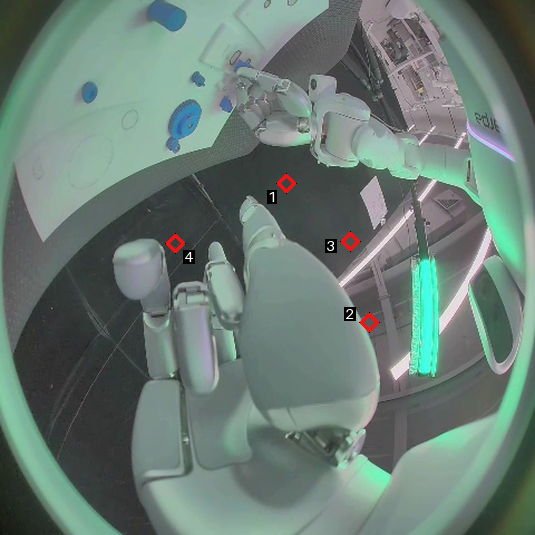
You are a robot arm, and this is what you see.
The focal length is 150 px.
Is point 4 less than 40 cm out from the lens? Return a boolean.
False
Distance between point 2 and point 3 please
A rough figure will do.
Approx. 215 cm
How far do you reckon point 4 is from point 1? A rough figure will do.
Approx. 78 cm
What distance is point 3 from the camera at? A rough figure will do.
Approx. 110 cm
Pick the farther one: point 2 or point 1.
Point 2
